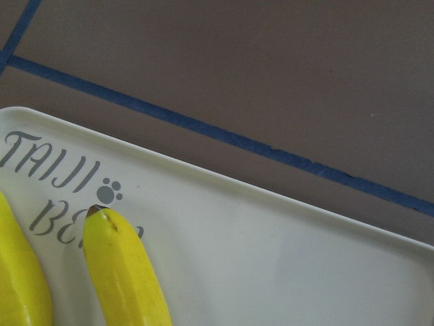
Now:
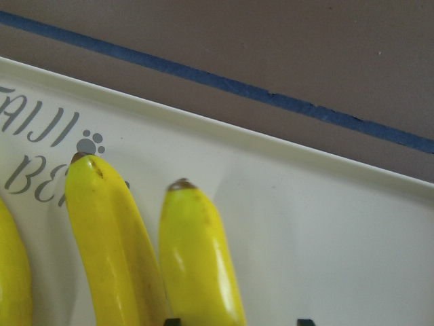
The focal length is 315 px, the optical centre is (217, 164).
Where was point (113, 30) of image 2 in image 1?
[132, 85]
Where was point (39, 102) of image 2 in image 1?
[64, 151]
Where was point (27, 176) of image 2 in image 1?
[50, 219]
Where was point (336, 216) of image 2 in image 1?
[328, 264]
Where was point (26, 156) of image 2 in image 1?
[50, 200]
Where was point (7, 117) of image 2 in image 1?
[34, 163]
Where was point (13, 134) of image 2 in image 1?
[39, 179]
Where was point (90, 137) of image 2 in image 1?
[109, 185]
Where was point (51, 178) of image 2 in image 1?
[72, 222]
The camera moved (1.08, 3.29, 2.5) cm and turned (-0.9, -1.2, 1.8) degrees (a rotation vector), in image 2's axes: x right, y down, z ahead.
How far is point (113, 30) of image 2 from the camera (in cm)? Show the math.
In image 1: (132, 85)
Lens distortion: small
Without the rotation = (132, 85) rotated by (0.9, 1.2, -1.8) degrees = (136, 83)
Shift in y = 83 - 30 = 53 px
Pixels from centre = 83 - 164 = -81 px
Depth = (focal length × move down - pixels from centre × move ahead) / shift = (315 × 3.29 - (-81) × 2.5) / 53 = (1036.35 - (-202.5)) / 53 = 1238.85 / 53 = 23.4 cm
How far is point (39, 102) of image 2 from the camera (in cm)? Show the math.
In image 1: (64, 151)
Lens distortion: small
Without the rotation = (64, 151) rotated by (0.9, 1.2, -1.8) degrees = (72, 151)
Shift in y = 151 - 102 = 49 px
Pixels from centre = 151 - 164 = -13 px
Depth = (focal length × move down - pixels from centre × move ahead) / shift = (315 × 3.29 - (-13) × 2.5) / 49 = (1036.35 - (-32.5)) / 49 = 1068.85 / 49 = 21.8 cm
